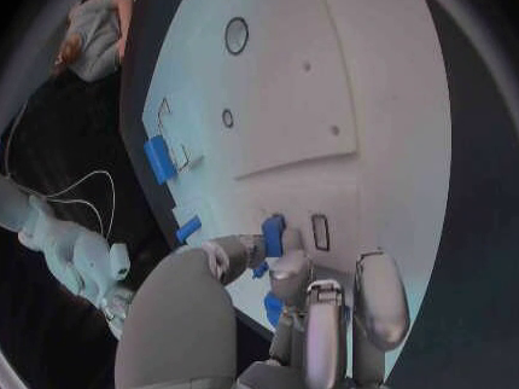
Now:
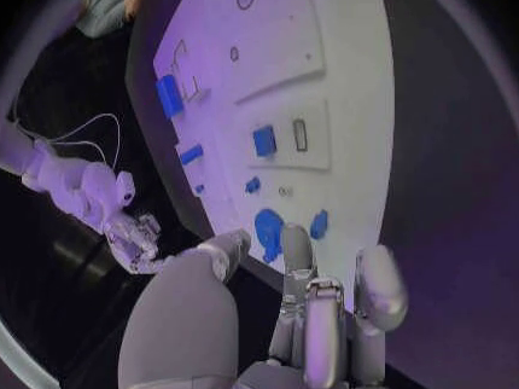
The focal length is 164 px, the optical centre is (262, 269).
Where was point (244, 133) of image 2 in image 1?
[248, 215]
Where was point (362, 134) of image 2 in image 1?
[401, 234]
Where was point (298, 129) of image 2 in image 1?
[318, 225]
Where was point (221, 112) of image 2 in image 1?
[219, 187]
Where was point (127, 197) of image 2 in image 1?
[121, 271]
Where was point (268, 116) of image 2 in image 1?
[278, 202]
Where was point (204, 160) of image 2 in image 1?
[204, 232]
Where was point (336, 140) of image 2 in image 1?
[367, 239]
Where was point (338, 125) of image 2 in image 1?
[371, 221]
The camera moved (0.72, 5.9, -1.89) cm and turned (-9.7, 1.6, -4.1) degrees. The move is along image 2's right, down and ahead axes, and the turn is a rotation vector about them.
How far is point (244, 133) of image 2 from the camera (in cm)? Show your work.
Match in image 1: (248, 215)
Lens distortion: too large to triangulate
Depth ≈ 16.8 cm
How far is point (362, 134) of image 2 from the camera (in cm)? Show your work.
Match in image 1: (401, 234)
Lens distortion: too large to triangulate
Depth ≈ 9.6 cm
